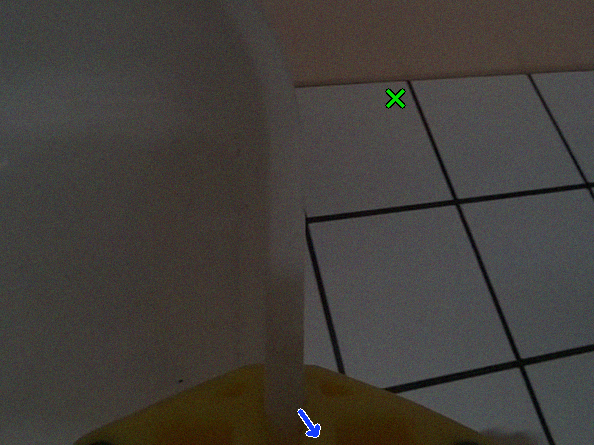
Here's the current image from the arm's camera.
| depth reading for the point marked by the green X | 34.0 cm. |
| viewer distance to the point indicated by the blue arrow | 6.6 cm. |
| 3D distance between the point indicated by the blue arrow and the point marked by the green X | 30.4 cm. |
